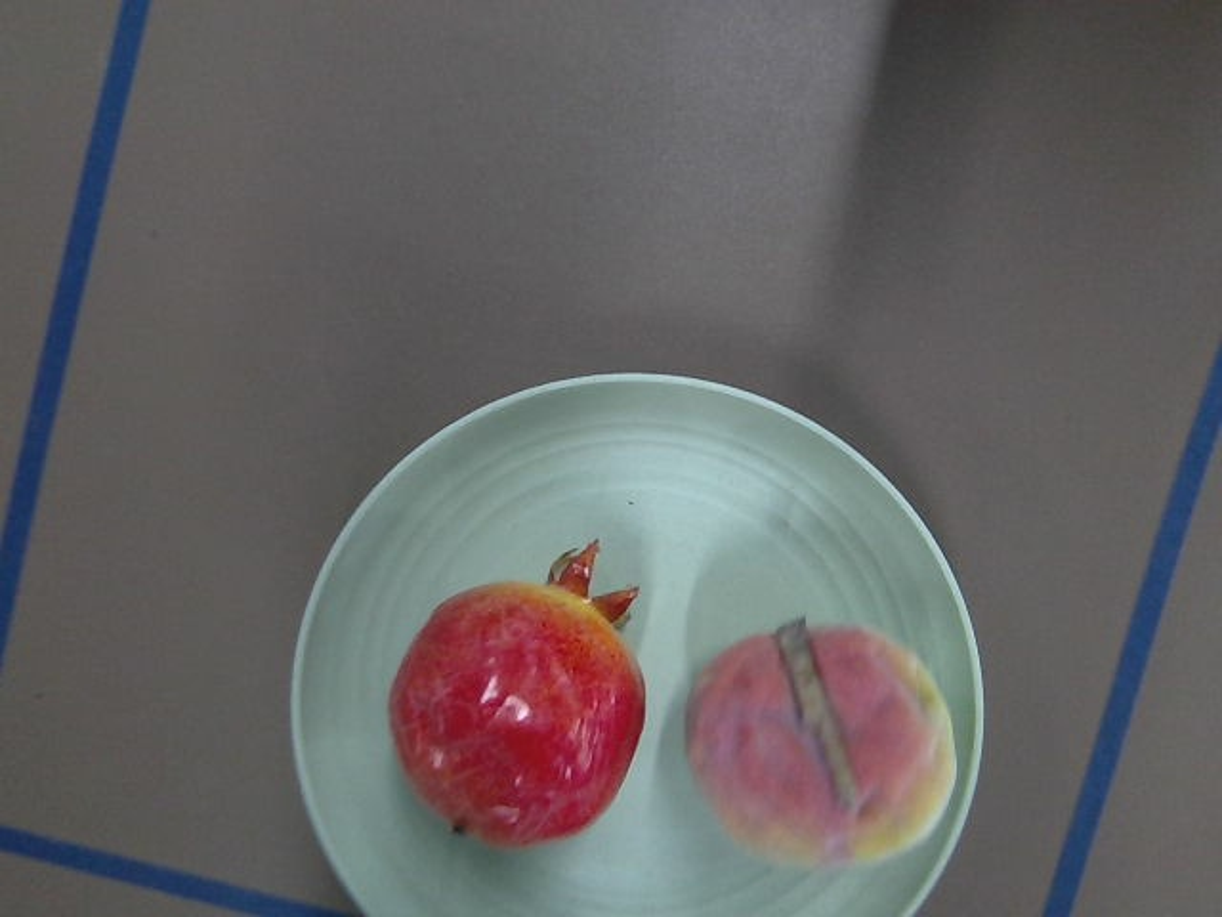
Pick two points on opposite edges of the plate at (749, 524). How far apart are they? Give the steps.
Physical size ≈ 22.4 cm
Edges: (298, 645), (974, 645)
Apparent size = 974 - 298 = 676 px
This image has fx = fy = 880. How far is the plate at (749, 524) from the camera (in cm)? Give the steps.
Depth = focal length × physical size / apparent size = 880 × 22.4 / 676 = 29.2 cm
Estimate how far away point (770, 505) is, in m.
0.31
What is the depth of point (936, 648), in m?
0.30
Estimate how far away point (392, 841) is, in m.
0.31
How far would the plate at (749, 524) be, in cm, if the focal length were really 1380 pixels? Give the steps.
Depth = focal length × physical size / apparent size = 1380 × 22.4 / 676 = 45.7 cm
